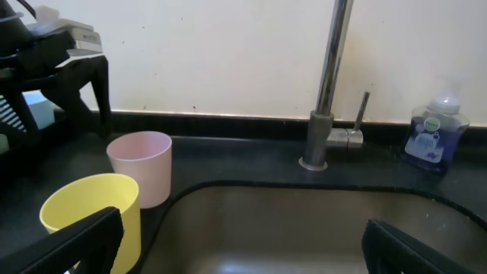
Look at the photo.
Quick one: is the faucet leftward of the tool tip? nope
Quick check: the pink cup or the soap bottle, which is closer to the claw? pink cup
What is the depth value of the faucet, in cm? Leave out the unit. 39.0
